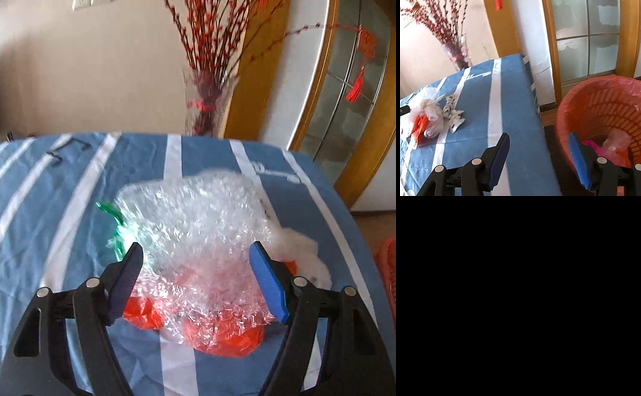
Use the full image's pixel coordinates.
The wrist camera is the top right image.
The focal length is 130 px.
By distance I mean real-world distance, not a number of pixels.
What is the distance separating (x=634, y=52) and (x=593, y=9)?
634mm

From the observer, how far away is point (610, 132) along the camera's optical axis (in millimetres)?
366

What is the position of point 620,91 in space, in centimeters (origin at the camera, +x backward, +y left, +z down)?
(-27.9, -25.9, -2.0)

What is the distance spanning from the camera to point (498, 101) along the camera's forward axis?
0.996ft

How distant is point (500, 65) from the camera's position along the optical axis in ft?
1.528

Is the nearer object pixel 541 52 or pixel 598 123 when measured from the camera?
pixel 598 123

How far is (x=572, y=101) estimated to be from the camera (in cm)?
25.9

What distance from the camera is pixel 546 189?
0.138 m

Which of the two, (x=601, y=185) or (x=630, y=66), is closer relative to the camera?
(x=601, y=185)

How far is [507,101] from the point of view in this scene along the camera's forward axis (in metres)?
0.295

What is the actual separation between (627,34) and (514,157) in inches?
62.90

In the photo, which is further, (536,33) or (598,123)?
(536,33)

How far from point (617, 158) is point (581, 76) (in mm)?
1351

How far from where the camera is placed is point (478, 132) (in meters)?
0.244

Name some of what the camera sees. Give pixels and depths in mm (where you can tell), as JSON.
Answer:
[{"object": "glass door", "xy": [585, 32]}, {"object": "patterned paper scrap", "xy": [454, 115], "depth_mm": 287}]

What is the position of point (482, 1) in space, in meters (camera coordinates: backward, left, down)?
(-0.666, 0.262, -0.609)

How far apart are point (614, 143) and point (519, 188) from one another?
0.323m

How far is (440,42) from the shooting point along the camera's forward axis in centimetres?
49.5
